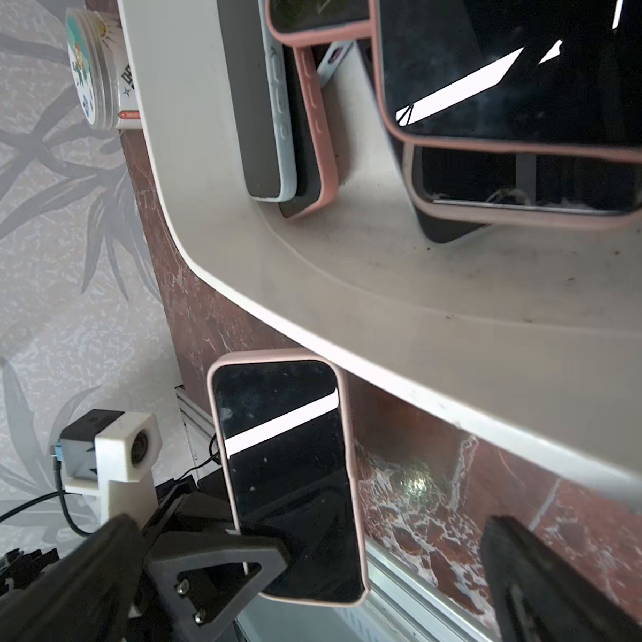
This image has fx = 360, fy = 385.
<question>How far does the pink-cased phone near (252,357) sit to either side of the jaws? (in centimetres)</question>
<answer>3.2 cm to the left</answer>
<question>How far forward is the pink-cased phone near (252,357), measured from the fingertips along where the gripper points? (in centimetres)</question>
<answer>9.8 cm</answer>
